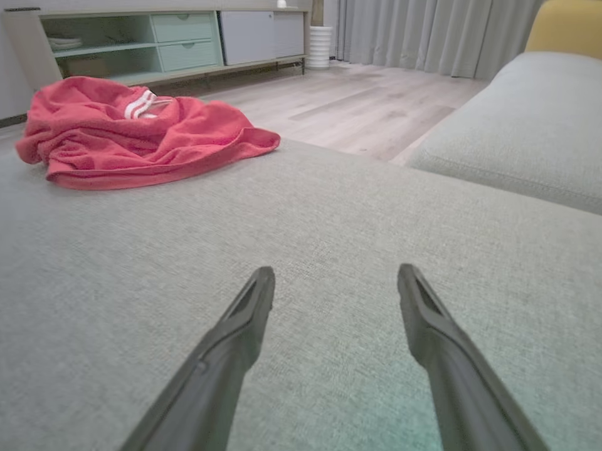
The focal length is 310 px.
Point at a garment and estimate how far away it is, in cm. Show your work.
Location: (130, 134)
Endpoints: (26, 121), (234, 162)
Size in the image = sqrt((234 - 26)**2 + (162 - 121)**2) = 212 px
Actual size ~ 19.3 cm
Distance = focal length * actual size / size in the image = 310 * 19.3 / 212 = 28.2 cm
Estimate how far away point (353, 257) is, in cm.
19.5
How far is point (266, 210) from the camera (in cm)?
23.7
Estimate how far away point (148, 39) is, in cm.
171.1
